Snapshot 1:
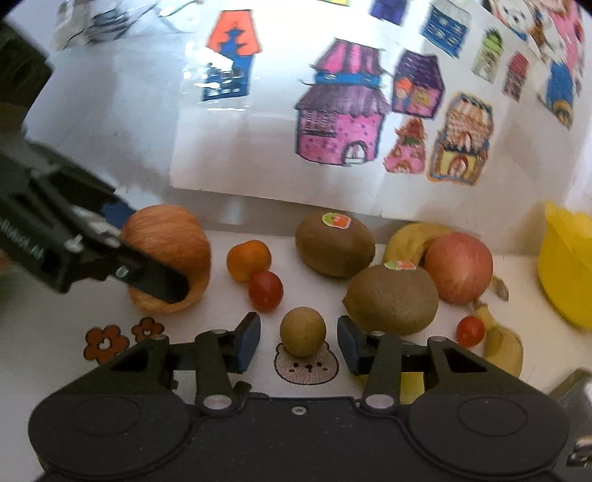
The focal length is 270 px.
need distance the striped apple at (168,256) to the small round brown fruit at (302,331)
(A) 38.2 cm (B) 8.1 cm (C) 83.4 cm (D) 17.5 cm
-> B
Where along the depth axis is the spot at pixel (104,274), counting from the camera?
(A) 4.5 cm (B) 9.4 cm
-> B
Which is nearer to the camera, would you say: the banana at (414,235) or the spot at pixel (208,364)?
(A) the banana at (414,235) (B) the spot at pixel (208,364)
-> B
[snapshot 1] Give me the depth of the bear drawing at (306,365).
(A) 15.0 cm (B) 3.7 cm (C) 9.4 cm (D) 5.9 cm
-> A
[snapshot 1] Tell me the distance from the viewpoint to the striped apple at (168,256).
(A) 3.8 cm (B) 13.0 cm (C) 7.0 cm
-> B
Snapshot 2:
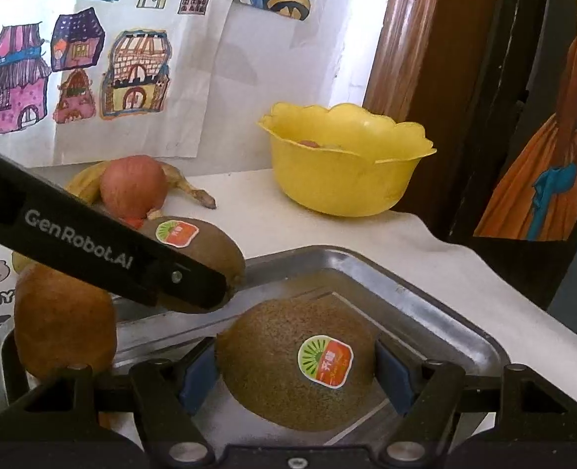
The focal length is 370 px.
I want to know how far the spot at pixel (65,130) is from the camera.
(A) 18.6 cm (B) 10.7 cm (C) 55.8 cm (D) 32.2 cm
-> D
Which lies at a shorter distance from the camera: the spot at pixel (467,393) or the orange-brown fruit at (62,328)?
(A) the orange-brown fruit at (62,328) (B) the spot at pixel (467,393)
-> B
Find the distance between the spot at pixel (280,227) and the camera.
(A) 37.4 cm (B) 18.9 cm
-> A
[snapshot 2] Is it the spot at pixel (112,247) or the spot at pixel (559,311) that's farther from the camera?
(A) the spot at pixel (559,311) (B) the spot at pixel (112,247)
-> A
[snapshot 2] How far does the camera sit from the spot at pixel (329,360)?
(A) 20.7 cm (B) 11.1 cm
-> B
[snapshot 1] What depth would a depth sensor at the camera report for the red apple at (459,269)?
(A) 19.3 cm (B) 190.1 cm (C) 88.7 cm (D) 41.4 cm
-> A
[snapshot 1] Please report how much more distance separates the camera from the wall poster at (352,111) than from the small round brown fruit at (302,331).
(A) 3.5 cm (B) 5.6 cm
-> B
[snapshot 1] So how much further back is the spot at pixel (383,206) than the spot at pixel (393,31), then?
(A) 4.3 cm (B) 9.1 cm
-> B
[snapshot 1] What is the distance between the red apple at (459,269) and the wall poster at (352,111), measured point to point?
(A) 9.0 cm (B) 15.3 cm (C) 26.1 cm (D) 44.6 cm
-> B
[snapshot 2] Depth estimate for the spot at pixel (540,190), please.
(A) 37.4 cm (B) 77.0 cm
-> B
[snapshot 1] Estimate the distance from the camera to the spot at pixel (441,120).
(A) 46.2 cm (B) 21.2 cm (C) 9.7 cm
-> B
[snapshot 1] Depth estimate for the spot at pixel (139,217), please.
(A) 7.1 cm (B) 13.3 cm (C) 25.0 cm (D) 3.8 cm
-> B
